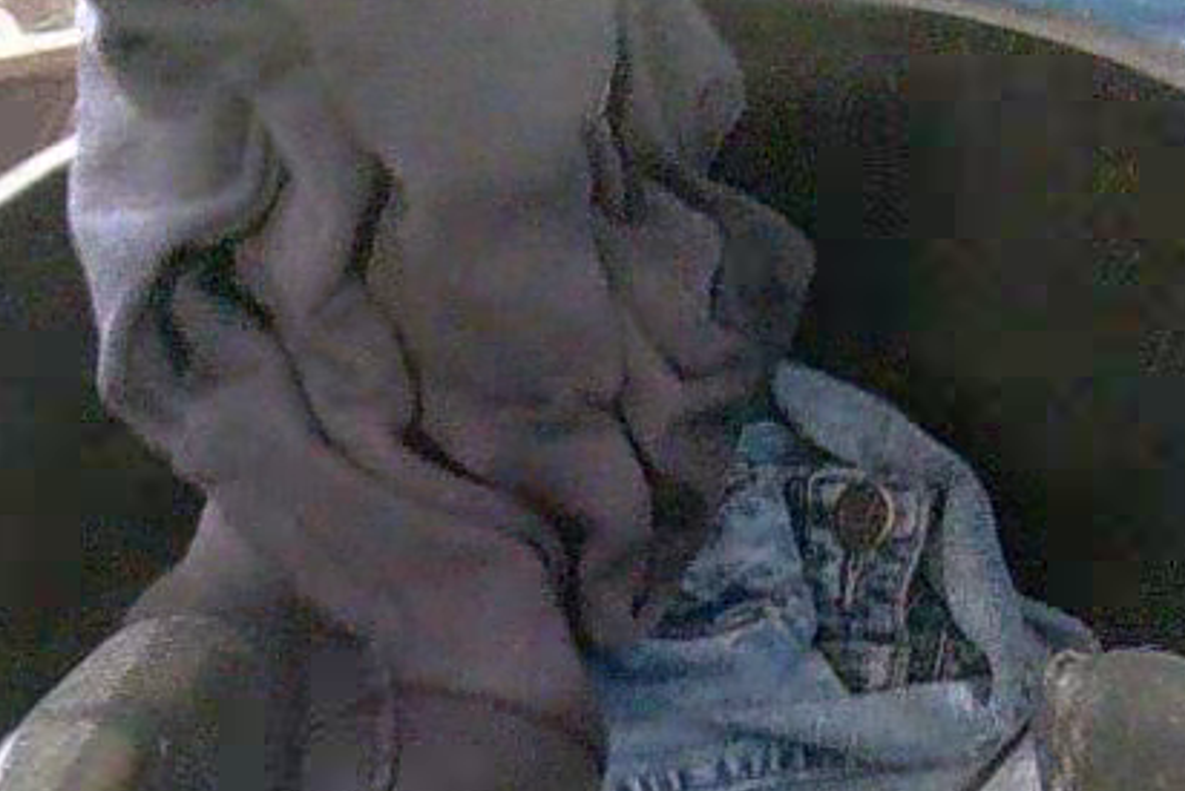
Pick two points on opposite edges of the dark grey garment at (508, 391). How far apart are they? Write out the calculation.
True span ≈ 15.3 cm
Edges: (135, 426), (765, 368)
Apparent span = √((765 - 135)² + (426 - 368)²) = 633 px
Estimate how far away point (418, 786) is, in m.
0.253
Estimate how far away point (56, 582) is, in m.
0.305
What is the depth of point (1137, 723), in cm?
8.4
